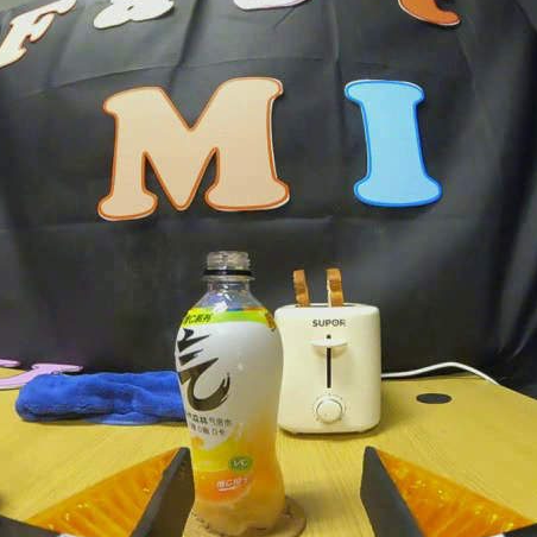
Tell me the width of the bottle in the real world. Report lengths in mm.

55 mm

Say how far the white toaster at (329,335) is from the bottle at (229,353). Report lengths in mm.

261 mm

